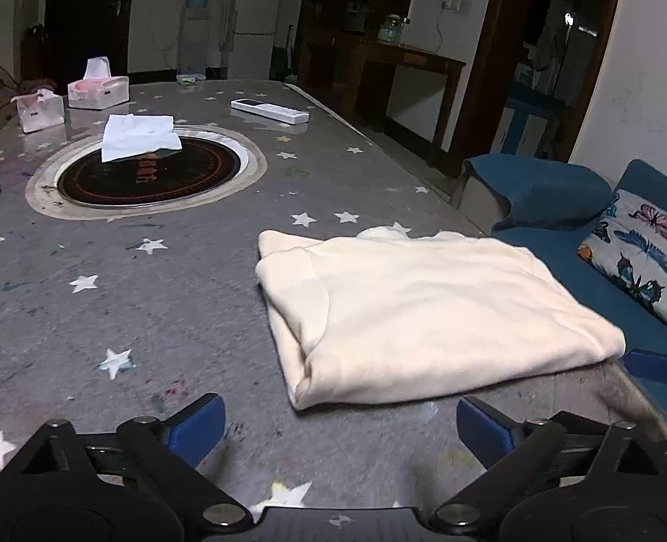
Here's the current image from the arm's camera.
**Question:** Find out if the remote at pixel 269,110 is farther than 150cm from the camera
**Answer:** No.

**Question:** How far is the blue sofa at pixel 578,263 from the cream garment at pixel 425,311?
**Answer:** About 111.5cm.

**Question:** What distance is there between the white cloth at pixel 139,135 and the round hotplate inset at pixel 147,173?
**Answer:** About 13.9cm.

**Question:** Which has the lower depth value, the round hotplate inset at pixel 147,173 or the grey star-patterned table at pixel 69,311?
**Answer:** The grey star-patterned table.

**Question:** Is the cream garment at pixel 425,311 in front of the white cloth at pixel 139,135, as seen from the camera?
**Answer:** Yes.

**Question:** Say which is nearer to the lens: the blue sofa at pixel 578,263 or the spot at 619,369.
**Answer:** The spot at 619,369.

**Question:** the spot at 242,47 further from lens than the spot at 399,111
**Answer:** Yes.

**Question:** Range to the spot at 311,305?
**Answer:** About 24.9cm.

